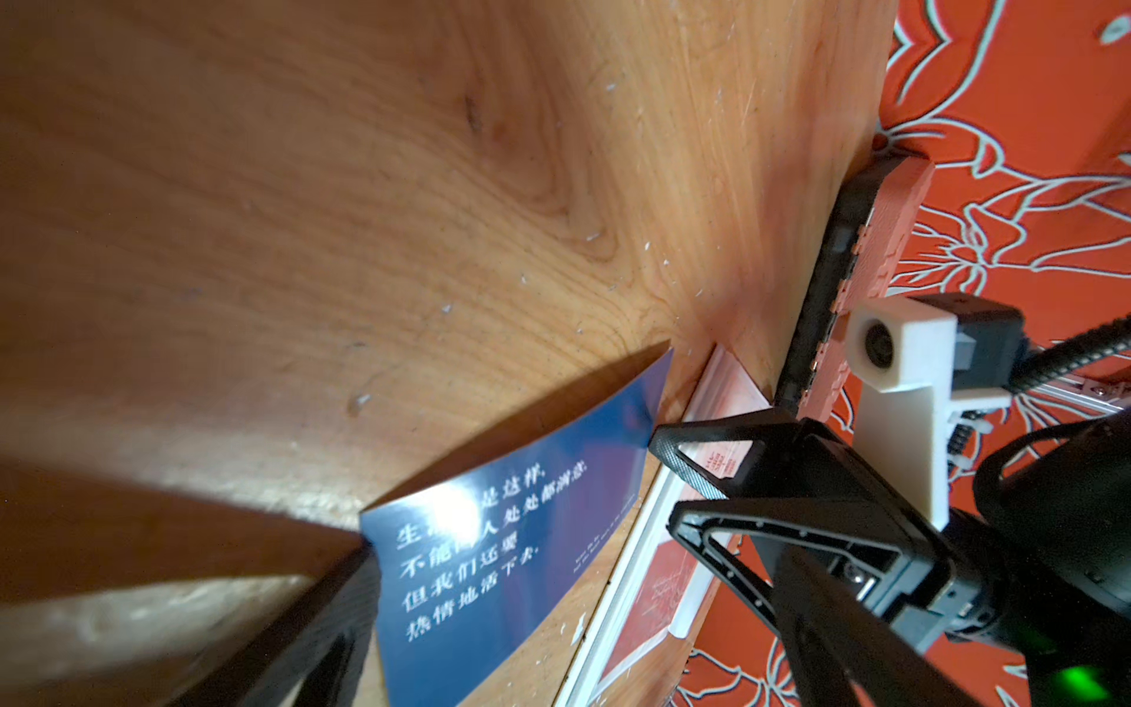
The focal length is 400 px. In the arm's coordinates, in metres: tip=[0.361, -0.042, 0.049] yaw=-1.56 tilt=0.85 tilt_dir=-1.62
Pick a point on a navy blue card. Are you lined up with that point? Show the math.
Navy blue card: at (489, 543)
Where the gripper would land if lowered vertically: (484, 488)
Offset right in the image ≈ -0.001 m
Offset up in the image ≈ -0.023 m
Image right, in the arm's axes = (cos(yaw), sin(yaw)) = (cos(-1.56), sin(-1.56)) = (0.011, -1.000)
Image up, in the arm's axes = (-sin(yaw), cos(yaw)) = (1.000, 0.011)
Move = offset right × image right + offset up × image up = -0.001 × (0.011, -1.000) + (-0.023) × (1.000, 0.011) = (-0.023, 0.001) m
New position = tip + move = (0.361, -0.042) + (-0.023, 0.001) = (0.338, -0.041) m
Distance to move = √((-0.023)² + 0.001²) = 0.023 m
Lined up (within 0.02 m)? 0.023 ≥ 0.02, so no
